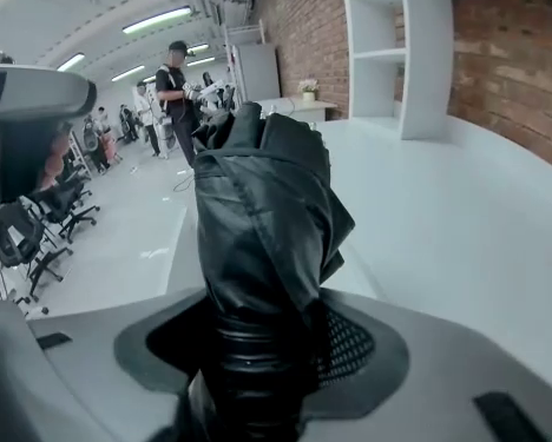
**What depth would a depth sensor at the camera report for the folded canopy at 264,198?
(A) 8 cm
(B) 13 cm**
(A)

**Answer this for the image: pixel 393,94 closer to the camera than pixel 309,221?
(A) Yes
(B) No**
(B)

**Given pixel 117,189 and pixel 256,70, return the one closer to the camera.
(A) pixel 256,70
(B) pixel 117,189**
(A)

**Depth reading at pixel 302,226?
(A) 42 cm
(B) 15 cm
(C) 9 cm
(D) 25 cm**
(C)

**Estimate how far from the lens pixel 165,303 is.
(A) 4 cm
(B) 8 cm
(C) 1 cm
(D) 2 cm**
(B)

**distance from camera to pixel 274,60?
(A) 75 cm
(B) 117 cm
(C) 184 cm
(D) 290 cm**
(C)

